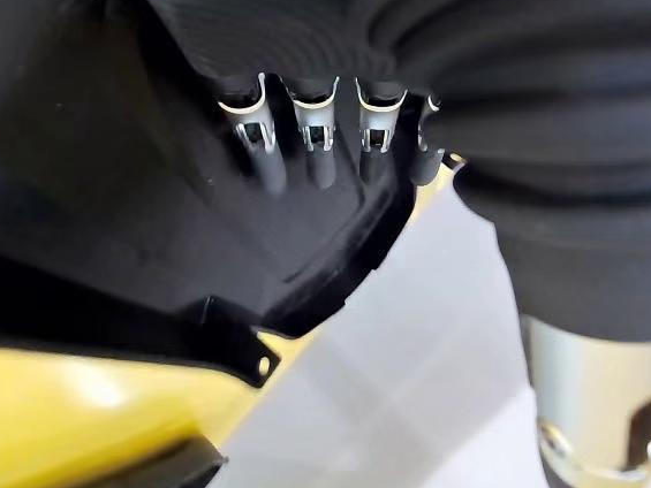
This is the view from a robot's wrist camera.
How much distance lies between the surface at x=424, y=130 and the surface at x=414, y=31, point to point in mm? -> 17 mm.
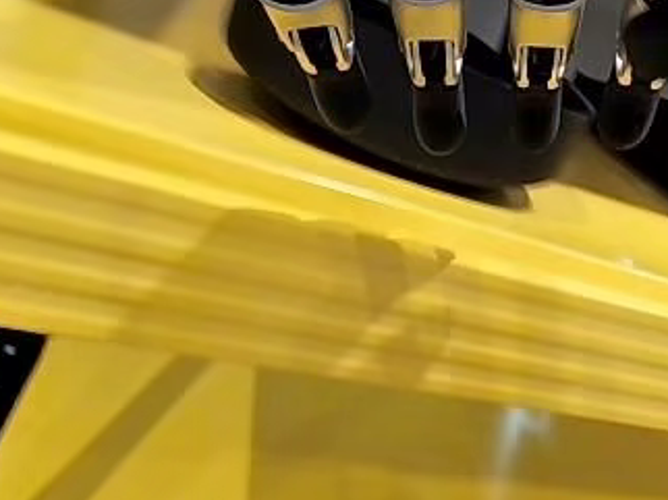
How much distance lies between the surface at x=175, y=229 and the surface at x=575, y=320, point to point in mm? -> 114 mm.
